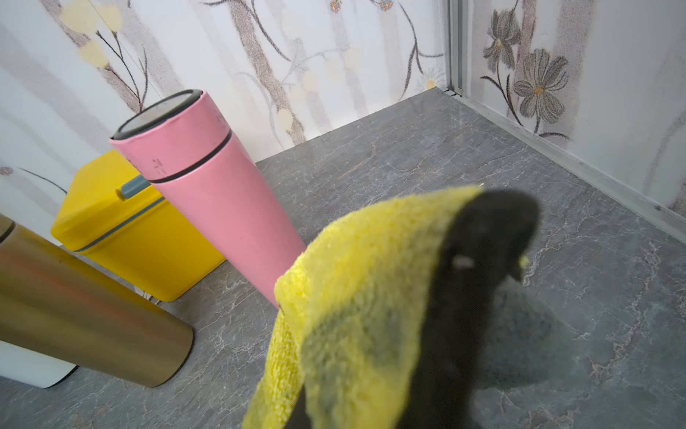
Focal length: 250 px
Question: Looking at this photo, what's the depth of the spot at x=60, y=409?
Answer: Roughly 0.311m from the viewpoint.

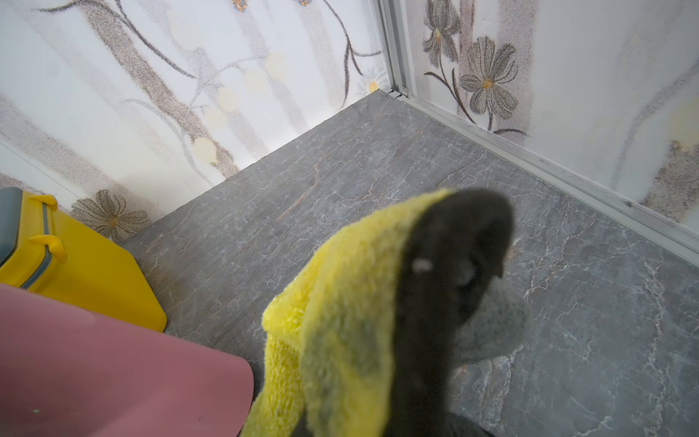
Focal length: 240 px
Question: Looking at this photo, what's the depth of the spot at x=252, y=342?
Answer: Roughly 0.242m from the viewpoint.

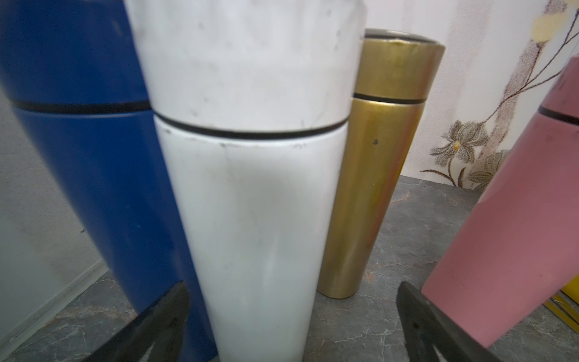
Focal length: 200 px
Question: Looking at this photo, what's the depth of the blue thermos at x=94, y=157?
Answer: Roughly 0.071m from the viewpoint.

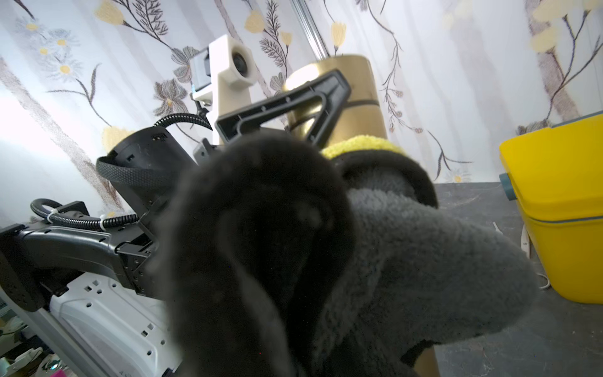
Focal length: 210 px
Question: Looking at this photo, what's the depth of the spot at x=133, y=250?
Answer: Roughly 0.221m from the viewpoint.

